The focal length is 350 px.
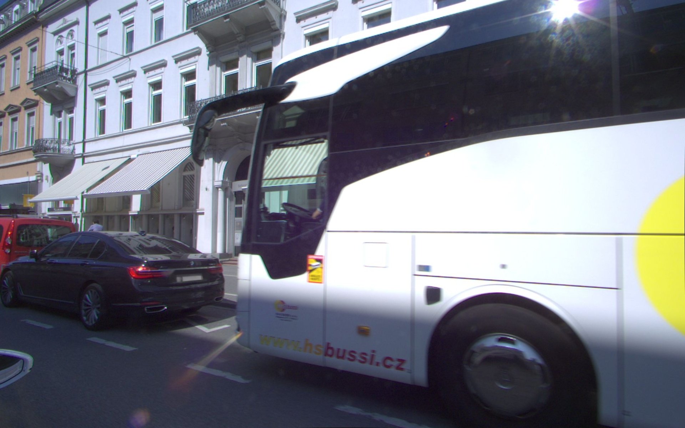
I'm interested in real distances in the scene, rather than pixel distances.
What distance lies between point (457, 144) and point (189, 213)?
51.6 feet

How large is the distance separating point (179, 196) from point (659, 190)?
17.2 metres

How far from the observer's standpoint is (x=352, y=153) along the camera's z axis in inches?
122

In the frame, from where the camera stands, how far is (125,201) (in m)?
18.9

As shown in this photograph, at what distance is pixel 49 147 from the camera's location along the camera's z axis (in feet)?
65.0

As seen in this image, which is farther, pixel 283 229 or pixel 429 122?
pixel 283 229

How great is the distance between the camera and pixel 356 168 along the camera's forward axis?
10.0ft

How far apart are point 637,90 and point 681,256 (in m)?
1.05

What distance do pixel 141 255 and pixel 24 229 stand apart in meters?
5.31

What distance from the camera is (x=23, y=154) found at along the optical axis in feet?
79.0

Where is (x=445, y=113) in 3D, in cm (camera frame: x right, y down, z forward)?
(80, -80, 273)

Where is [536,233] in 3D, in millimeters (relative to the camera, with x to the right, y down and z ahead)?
(1359, 87, 2458)

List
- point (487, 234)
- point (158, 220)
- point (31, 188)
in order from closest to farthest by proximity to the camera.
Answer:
point (487, 234)
point (158, 220)
point (31, 188)

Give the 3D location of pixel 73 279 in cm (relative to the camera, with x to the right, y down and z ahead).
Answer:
(-428, 91, 557)

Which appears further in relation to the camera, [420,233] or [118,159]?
[118,159]

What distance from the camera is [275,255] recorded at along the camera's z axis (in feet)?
11.2

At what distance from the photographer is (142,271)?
511 cm

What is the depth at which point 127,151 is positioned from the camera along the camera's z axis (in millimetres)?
18339

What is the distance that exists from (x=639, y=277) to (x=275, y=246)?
2.80m

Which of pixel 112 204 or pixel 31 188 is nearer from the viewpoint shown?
pixel 112 204

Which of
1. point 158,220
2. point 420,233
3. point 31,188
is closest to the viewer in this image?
point 420,233

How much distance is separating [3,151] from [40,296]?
91.0 ft

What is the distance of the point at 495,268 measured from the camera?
258cm
